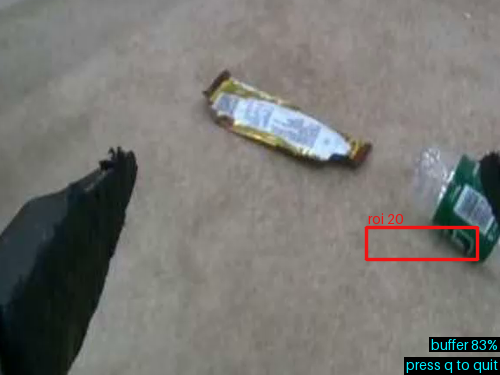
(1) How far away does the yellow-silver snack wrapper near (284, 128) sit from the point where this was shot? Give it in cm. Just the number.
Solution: 49.1
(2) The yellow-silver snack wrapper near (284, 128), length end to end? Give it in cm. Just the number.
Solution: 20.5
